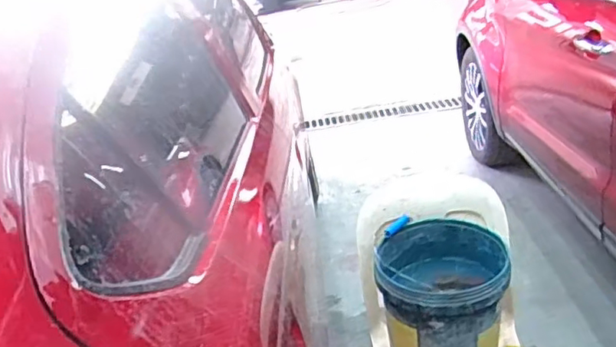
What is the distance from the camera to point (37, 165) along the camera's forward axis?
599mm

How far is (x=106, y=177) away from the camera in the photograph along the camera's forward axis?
705 millimetres

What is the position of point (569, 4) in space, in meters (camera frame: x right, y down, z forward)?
(1.203, -0.776, 2.540)

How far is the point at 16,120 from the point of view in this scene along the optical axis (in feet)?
2.006

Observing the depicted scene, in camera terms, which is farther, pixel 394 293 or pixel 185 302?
pixel 394 293

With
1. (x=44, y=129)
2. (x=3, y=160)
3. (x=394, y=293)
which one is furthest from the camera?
(x=394, y=293)

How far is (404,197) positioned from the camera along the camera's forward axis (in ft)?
5.086

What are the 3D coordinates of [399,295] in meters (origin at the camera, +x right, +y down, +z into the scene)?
(0.204, 0.267, 1.263)

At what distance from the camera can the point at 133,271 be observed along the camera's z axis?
0.658 m

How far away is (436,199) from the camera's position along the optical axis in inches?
60.03

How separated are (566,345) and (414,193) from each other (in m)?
0.971

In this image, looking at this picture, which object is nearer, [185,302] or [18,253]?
[18,253]

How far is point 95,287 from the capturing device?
574mm

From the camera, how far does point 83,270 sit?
0.586 m

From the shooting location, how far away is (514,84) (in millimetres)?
2769

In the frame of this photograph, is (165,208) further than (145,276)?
Yes

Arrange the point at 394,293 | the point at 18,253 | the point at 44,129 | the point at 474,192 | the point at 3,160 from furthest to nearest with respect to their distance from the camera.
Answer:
1. the point at 474,192
2. the point at 394,293
3. the point at 44,129
4. the point at 3,160
5. the point at 18,253

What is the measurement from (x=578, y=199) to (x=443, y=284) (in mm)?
935

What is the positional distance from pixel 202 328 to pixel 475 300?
724mm

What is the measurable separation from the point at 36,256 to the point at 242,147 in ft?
2.476

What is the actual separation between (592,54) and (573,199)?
55.2 centimetres

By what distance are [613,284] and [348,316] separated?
3.606 feet

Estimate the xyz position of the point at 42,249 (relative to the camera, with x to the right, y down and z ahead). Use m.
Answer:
(-0.227, 0.066, 0.537)
